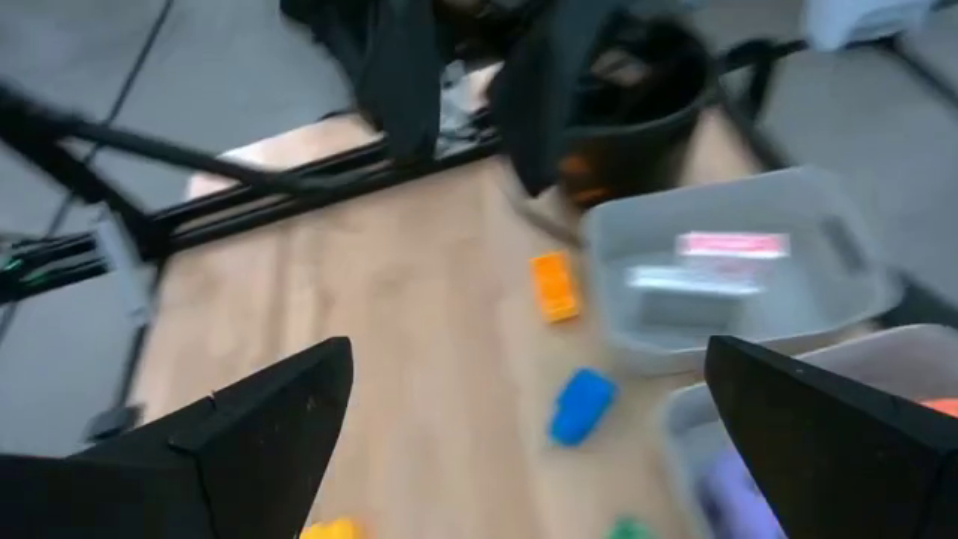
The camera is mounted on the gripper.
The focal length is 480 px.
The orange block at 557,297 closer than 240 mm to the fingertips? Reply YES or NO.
NO
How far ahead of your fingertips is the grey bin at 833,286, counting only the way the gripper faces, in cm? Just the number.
26.6
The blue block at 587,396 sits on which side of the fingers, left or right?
right
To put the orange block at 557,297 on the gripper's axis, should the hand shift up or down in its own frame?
down
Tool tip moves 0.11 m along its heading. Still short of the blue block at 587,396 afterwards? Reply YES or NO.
YES
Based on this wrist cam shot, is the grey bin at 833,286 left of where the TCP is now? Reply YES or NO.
NO
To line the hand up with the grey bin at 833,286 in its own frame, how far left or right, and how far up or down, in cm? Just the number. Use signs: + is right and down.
27.5, 9.2
